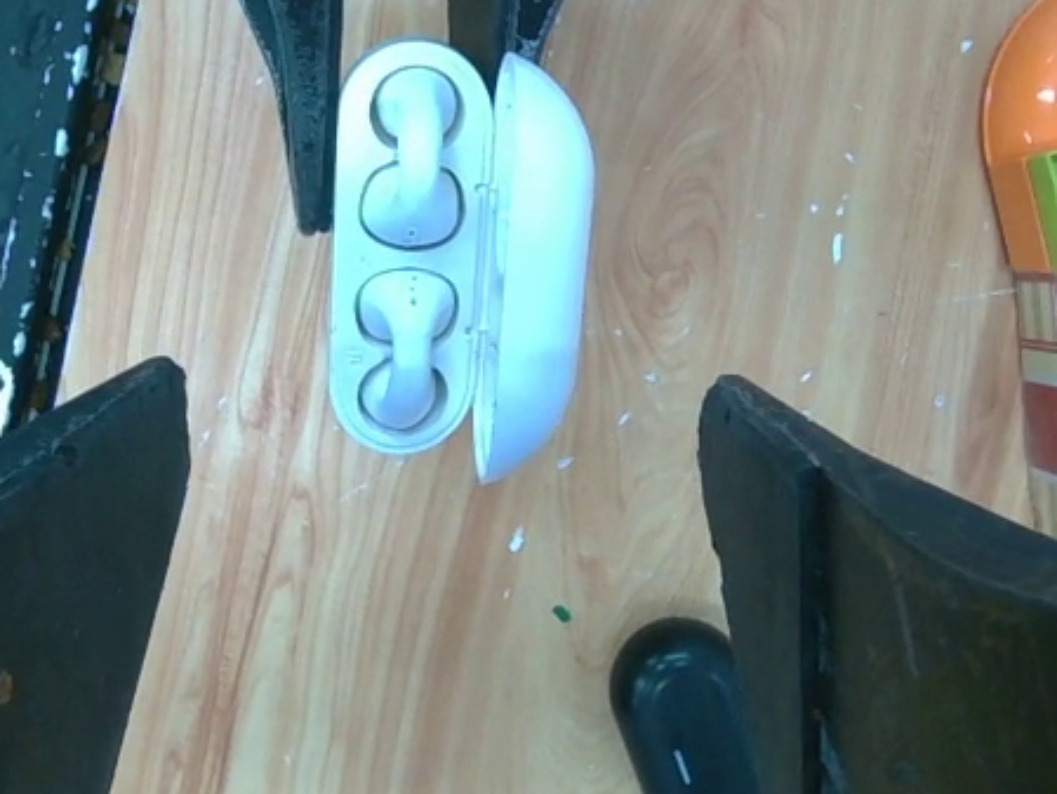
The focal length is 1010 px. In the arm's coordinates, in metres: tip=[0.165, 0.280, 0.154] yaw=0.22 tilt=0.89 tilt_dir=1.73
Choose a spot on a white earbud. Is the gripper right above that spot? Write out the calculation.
White earbud: pixel (406, 305)
Spot straight below the gripper: (440, 386)
Error right in the image ≈ -0.005 m
Error up in the image ≈ 0.012 m
Image right, in the arm's axes = (cos(yaw), sin(yaw)) = (cos(0.22), sin(0.22)) = (0.976, 0.218)
Image up, in the arm's axes = (-sin(yaw), cos(yaw)) = (-0.218, 0.976)
Move = error right * image right + error up * image up = -0.005 * (0.976, 0.218) + 0.012 * (-0.218, 0.976) = (-0.007, 0.011) m
New position = tip + move = (0.165, 0.280) + (-0.007, 0.011) = (0.158, 0.291) m
Length of the move = sqrt((-0.007)^2 + 0.011^2) = 0.013 m
Lined up (within 0.02 m)? 0.013 < 0.02, so yes
